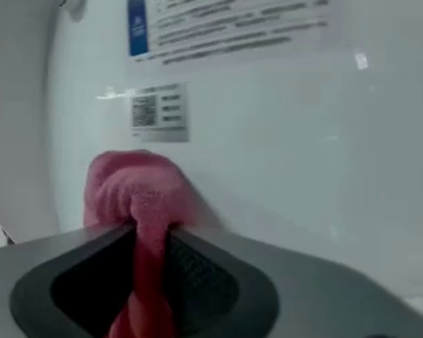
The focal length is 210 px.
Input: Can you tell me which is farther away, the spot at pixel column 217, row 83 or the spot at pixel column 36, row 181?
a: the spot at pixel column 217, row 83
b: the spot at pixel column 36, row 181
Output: b: the spot at pixel column 36, row 181
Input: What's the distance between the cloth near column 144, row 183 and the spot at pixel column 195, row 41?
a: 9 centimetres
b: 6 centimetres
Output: a: 9 centimetres
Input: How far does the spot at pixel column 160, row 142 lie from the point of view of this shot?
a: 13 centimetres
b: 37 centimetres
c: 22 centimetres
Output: a: 13 centimetres
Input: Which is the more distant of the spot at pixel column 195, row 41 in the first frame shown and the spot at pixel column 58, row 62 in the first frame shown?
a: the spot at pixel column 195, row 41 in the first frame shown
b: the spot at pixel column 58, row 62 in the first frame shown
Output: b: the spot at pixel column 58, row 62 in the first frame shown
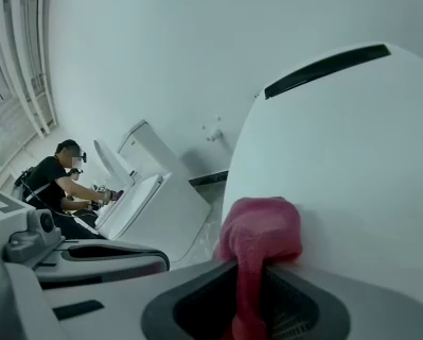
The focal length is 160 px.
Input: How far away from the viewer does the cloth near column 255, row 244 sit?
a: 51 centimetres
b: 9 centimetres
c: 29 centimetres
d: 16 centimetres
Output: b: 9 centimetres
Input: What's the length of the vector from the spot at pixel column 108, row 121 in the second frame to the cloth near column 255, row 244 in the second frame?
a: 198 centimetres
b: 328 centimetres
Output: a: 198 centimetres
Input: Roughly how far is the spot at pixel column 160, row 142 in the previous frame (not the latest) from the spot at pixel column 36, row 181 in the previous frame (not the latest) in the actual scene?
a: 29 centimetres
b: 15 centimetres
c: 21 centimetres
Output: b: 15 centimetres
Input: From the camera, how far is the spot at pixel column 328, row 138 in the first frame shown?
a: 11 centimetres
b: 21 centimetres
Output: a: 11 centimetres
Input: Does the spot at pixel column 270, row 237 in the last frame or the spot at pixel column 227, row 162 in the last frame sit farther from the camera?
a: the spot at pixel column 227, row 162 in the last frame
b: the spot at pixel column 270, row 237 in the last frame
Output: a: the spot at pixel column 227, row 162 in the last frame
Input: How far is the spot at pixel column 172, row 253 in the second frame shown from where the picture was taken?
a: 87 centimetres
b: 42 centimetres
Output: a: 87 centimetres
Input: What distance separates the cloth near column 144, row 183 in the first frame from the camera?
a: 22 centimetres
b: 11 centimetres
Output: b: 11 centimetres
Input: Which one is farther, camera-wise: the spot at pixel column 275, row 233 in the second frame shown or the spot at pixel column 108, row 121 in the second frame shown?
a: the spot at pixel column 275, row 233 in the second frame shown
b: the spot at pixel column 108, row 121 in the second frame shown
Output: b: the spot at pixel column 108, row 121 in the second frame shown
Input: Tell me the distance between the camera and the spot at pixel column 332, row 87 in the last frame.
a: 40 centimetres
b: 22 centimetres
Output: b: 22 centimetres
